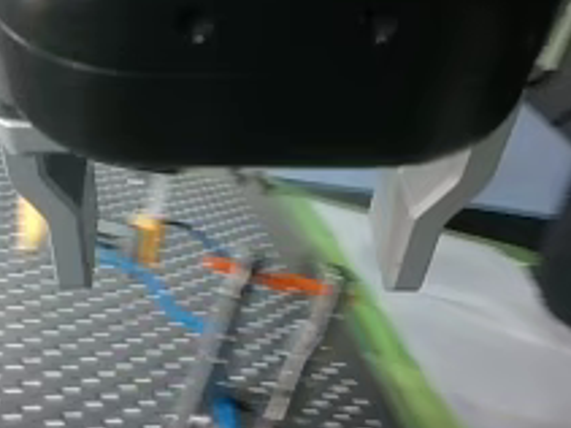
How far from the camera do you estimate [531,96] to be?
54.99 inches

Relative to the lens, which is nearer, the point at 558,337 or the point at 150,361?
the point at 150,361

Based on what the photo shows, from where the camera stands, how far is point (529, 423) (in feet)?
1.869

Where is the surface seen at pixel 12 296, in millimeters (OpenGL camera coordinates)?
(-158, -48, -463)

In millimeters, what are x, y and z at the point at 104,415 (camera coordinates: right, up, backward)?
(-88, -99, -393)

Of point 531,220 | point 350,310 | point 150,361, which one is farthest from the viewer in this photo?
point 531,220

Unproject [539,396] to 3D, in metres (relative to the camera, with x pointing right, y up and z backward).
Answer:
(0.183, -0.133, -0.628)

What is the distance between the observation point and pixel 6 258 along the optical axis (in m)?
0.505

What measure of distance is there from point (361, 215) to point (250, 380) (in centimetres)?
43.4

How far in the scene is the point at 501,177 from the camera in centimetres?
109.7

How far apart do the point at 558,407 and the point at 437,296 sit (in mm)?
155

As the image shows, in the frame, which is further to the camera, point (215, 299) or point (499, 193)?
point (499, 193)

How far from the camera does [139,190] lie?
0.705 m

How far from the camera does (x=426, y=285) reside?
76.8cm

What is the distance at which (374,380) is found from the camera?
1.756 feet

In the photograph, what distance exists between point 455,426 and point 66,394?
24.7cm

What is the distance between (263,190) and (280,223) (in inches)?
3.34

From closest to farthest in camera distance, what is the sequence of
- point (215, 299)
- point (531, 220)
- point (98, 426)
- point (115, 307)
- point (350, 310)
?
point (98, 426)
point (115, 307)
point (215, 299)
point (350, 310)
point (531, 220)

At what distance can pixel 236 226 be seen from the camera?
0.713 meters

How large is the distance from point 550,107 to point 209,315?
3.129ft

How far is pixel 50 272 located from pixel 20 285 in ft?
0.101

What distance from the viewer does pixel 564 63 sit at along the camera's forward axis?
1.327 meters

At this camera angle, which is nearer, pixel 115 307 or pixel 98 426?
pixel 98 426
